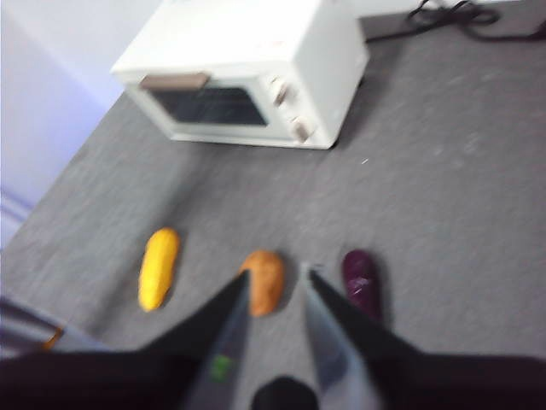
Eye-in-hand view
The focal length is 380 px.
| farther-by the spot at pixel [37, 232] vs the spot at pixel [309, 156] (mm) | 180 |
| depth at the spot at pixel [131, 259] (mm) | 675 |
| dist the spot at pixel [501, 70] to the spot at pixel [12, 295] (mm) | 948 |
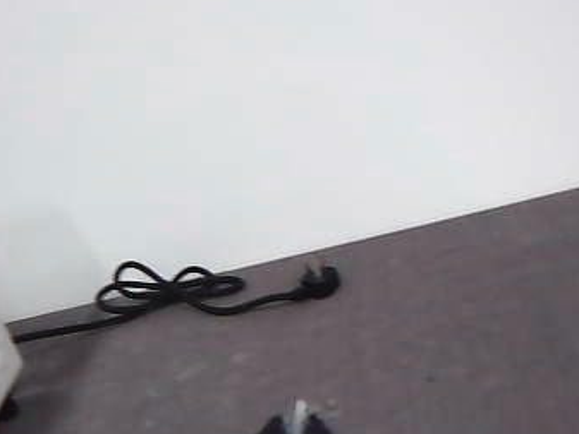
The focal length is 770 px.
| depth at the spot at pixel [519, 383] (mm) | 527 |
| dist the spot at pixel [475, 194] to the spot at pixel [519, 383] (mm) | 315 |
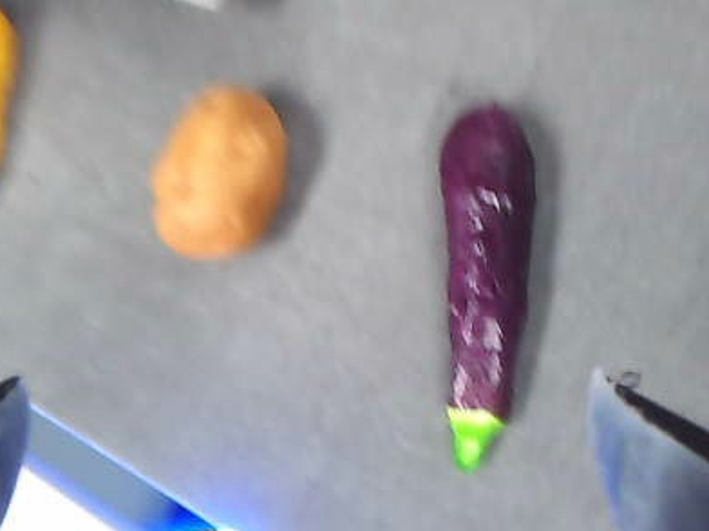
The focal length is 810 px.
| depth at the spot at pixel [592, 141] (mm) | 397 |
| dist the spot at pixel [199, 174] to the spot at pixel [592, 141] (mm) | 190 |
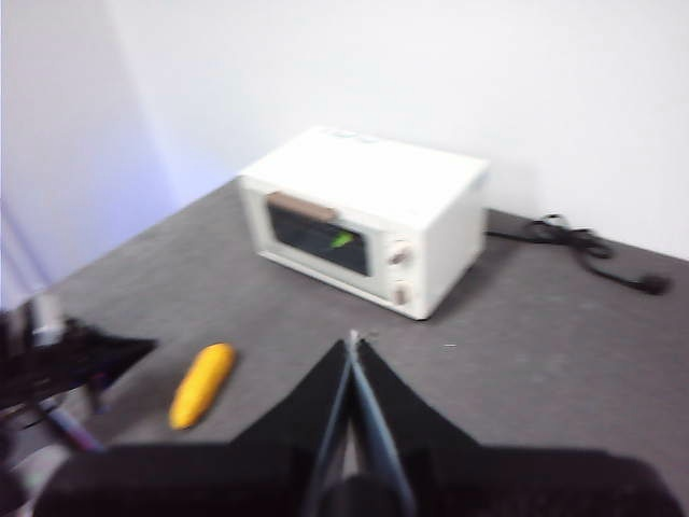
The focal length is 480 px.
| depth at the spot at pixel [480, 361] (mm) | 711 |
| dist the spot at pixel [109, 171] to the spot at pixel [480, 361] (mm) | 1359 |
